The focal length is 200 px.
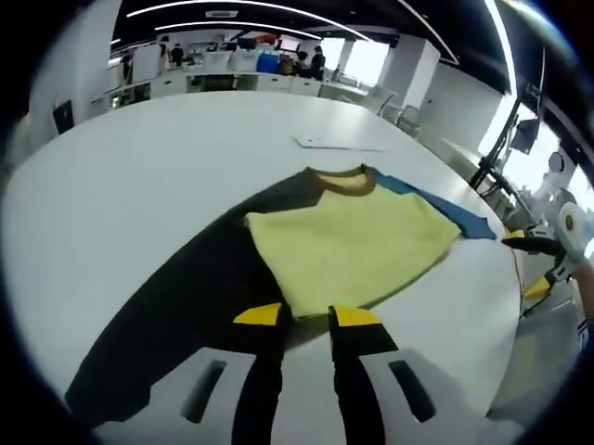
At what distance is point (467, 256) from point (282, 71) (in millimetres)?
2413

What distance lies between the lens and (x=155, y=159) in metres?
0.247

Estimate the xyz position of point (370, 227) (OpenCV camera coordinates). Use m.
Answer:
(0.083, 0.009, 0.243)

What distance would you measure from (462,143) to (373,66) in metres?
3.740

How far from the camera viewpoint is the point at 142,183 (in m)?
0.205

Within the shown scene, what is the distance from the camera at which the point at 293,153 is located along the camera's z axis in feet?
1.147

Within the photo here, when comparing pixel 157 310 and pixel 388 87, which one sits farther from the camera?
pixel 388 87

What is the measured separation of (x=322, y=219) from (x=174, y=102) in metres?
0.693

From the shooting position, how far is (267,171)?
286mm

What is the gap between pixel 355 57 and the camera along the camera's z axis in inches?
195.54

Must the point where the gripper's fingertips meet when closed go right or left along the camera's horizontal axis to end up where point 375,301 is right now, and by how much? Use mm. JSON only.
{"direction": "right", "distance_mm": 71}

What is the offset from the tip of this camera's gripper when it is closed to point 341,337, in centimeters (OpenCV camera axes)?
(1.8, 0.3, -4.7)

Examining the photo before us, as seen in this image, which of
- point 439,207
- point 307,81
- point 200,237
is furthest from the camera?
point 307,81

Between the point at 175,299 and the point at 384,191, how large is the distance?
1.111 feet

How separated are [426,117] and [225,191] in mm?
5439

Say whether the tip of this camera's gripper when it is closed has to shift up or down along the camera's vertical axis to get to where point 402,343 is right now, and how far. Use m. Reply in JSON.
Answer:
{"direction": "down", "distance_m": 0.068}

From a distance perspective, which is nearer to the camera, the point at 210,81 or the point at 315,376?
the point at 315,376

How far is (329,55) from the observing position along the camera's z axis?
221.98 inches

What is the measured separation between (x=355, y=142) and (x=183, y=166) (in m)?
0.416

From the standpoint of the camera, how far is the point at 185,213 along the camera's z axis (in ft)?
0.634

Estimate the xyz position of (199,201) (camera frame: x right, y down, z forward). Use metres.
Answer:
(-0.129, -0.022, 0.211)

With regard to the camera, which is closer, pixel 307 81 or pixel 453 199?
pixel 453 199

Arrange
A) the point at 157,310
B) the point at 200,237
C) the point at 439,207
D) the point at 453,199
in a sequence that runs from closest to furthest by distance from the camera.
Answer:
the point at 157,310, the point at 200,237, the point at 439,207, the point at 453,199

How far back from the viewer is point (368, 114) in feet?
2.982

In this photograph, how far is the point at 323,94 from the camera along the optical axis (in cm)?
322.0

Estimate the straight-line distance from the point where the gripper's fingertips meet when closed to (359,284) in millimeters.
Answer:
78

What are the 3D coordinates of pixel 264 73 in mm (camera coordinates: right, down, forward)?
(-457, -1590, 1661)
